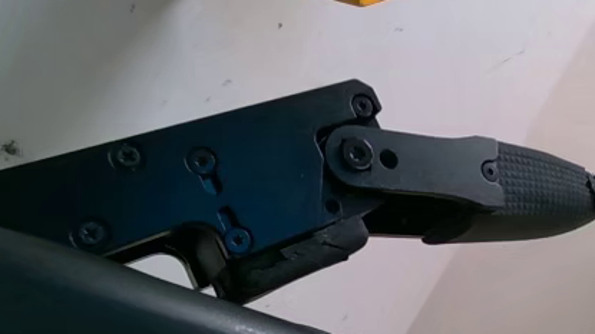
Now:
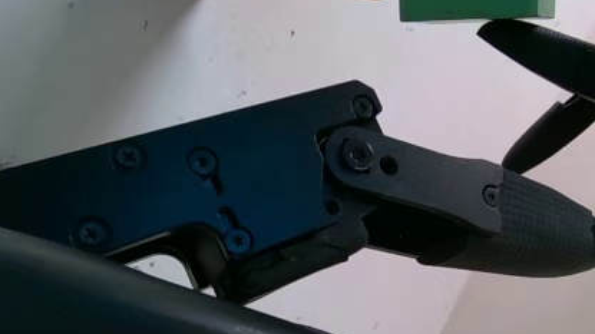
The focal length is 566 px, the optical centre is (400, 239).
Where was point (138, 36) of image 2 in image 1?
[124, 19]
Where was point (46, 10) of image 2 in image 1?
out of view
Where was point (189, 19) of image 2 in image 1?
[177, 5]
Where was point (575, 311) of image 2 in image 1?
[543, 317]
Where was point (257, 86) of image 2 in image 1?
[241, 76]
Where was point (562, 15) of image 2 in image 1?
[556, 21]
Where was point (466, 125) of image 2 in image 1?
[450, 127]
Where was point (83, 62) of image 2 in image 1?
[67, 41]
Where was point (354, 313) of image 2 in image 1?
[324, 304]
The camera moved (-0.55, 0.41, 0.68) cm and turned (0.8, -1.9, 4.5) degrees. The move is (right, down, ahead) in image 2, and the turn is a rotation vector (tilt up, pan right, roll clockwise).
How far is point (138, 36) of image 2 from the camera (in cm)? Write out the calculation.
Match in image 1: (124, 19)
Lens distortion: small
Corrected for the turn = (124, 19) rotated by (-0.8, 1.9, -4.5) degrees = (133, 53)
Parallax in y = 53 - 36 = 17 px
Pixels from centre = 53 - 239 = -186 px
Depth = (focal length * move down - pixels from centre * move ahead) / parallax = (566 * 0.41 - (-186) * 0.68) / 17 = (232.06 - (-126.48)) / 17 = 358.54 / 17 = 21.1 cm
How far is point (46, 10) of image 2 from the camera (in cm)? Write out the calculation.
Match in image 1: out of view, so can't triangulate
Depth by eye ~ 18.7 cm
